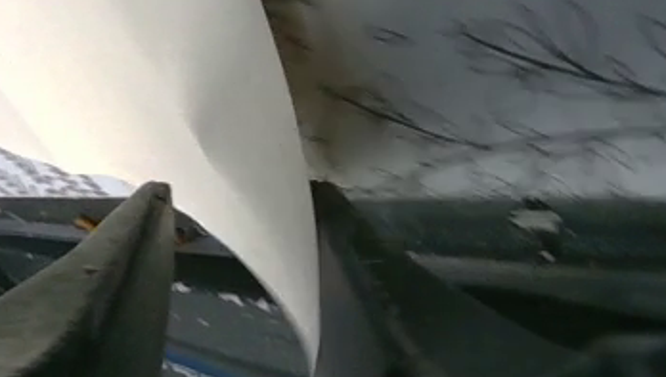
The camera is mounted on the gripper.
Could you tell me how far apart pixel (199, 90) and pixel (90, 173) really are, in cm? Roughly is fine. -> around 10 cm
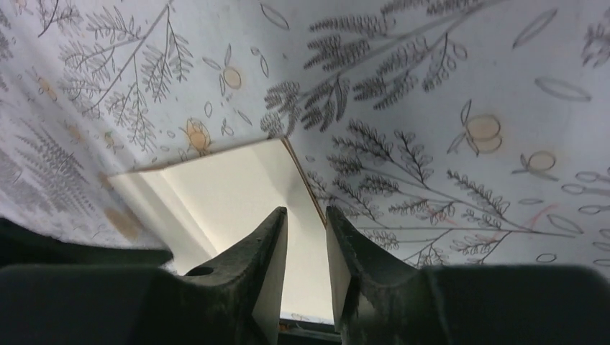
Could you tell me how far apart pixel (468, 233) and pixel (42, 53) really are, in cm? Roughly is fine. -> around 26 cm
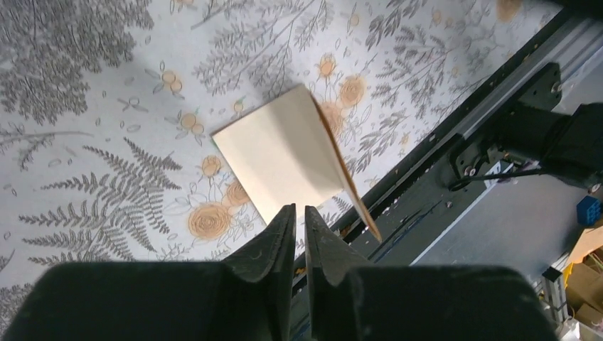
Could you tell me how far apart pixel (552, 163) and pixel (518, 128) really are, in cm? Roughly is fine. -> around 6 cm
